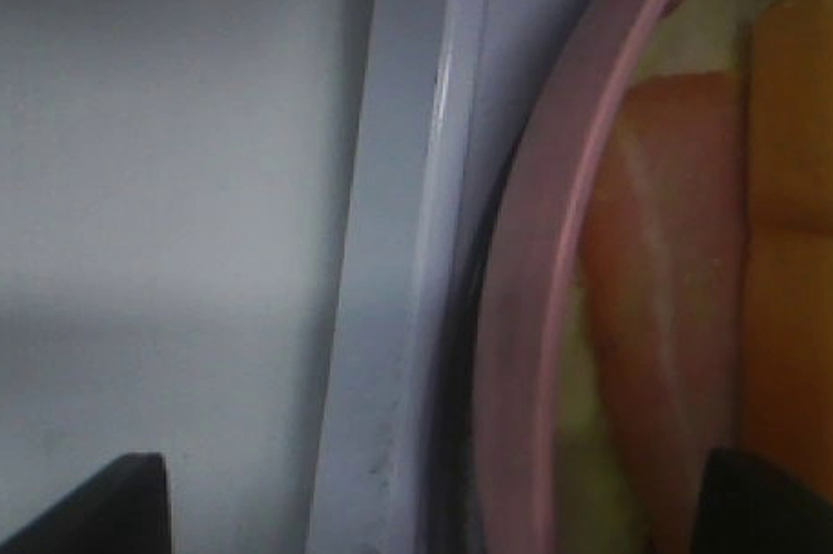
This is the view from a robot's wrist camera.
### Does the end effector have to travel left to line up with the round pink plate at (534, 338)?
no

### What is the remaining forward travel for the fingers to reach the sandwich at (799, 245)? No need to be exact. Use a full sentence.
The approach depth from the fingertips to the sandwich at (799, 245) is about 5 centimeters.

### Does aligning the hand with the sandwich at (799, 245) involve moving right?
yes

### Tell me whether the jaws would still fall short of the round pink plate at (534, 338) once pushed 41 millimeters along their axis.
no

